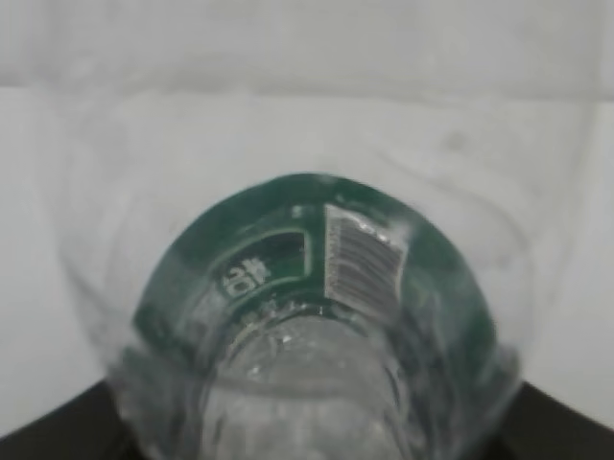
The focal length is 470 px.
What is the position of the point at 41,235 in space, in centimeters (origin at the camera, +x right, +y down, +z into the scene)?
(-12.7, 1.0, 22.5)

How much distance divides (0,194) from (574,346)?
276 mm

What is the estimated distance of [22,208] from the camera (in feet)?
0.80

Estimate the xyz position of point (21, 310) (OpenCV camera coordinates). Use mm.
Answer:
(-113, 38, 187)

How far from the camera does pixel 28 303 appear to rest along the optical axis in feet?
0.62

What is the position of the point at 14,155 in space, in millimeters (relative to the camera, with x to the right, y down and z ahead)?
(-178, -35, 287)

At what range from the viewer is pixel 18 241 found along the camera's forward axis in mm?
220

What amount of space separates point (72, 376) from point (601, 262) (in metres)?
0.21

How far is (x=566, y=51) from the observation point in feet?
1.09

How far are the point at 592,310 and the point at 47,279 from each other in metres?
0.22

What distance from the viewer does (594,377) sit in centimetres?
15.5

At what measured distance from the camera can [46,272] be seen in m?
0.20

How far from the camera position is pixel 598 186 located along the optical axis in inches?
9.43

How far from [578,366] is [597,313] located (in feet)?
0.09

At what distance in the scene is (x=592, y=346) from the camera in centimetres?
16.3

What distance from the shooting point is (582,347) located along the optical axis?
16.3cm
